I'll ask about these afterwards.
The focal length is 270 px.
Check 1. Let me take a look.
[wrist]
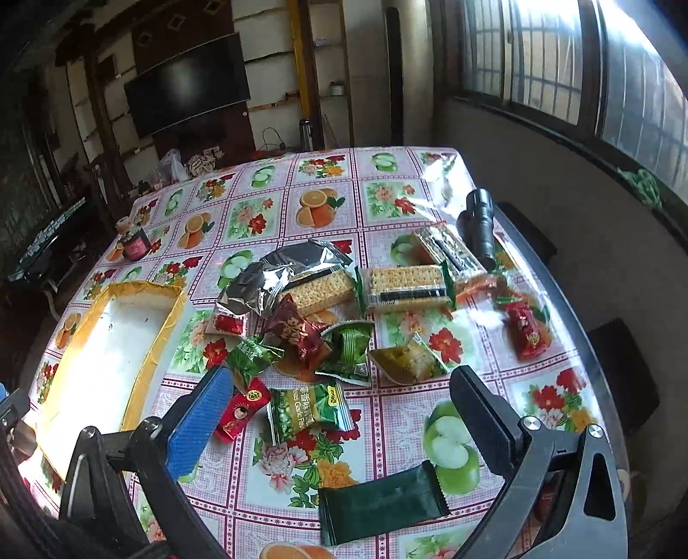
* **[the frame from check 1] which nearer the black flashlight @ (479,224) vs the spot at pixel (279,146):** The black flashlight @ (479,224).
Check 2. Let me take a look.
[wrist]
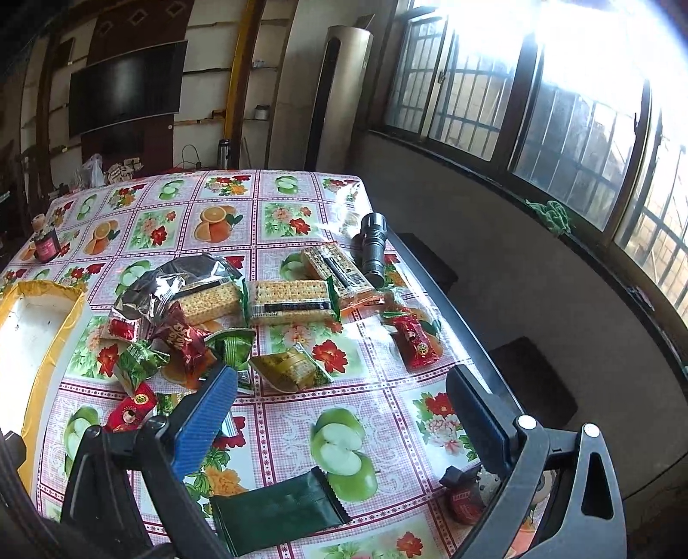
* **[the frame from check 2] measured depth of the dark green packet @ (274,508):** 135 mm.
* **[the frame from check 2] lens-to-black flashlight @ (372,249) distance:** 382 mm.
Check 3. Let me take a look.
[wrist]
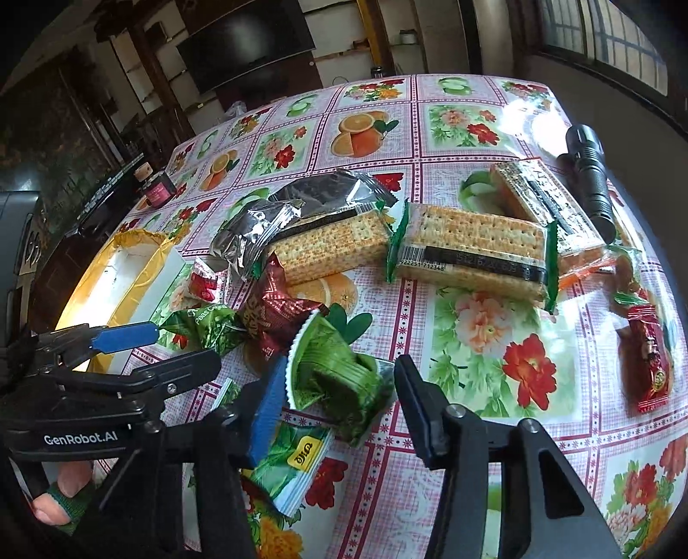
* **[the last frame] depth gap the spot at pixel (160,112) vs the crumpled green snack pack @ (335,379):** 929 mm.
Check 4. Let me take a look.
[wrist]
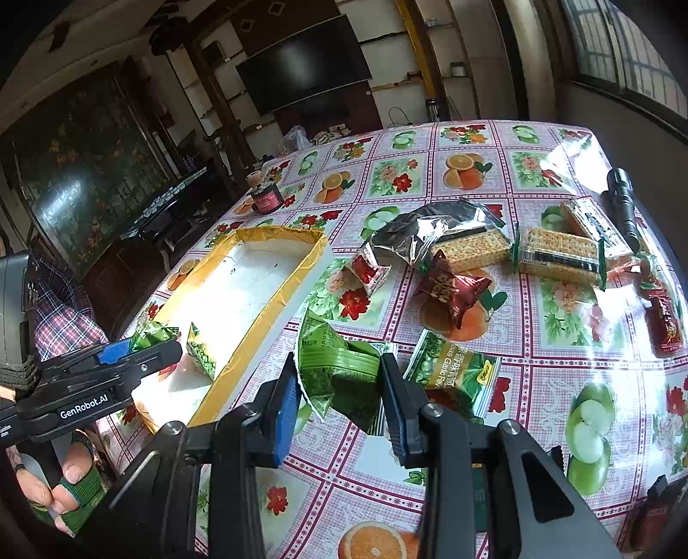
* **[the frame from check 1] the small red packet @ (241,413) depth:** 199 mm.
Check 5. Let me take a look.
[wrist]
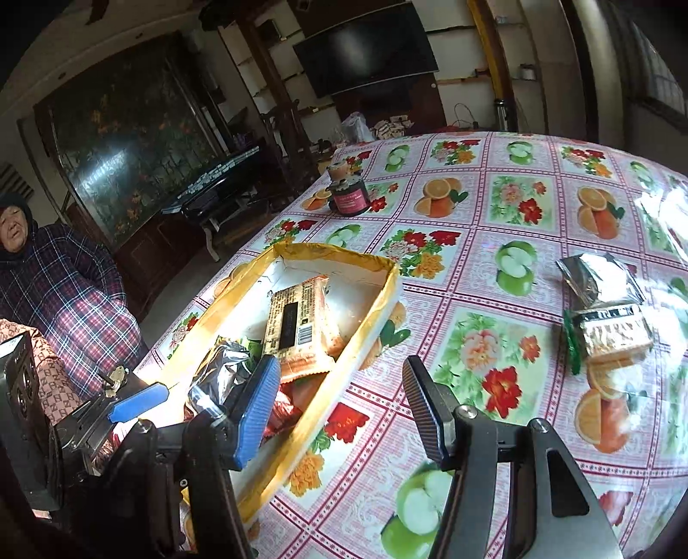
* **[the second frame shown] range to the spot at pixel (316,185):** 518 mm.
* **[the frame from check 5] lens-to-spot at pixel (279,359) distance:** 201 mm.
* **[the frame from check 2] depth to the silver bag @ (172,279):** 251 mm.
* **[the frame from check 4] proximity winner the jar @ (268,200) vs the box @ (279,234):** The box.
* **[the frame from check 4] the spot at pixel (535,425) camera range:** 130 mm.
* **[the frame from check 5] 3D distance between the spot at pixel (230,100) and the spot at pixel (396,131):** 2244 mm.
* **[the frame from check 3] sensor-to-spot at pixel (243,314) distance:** 153 mm.
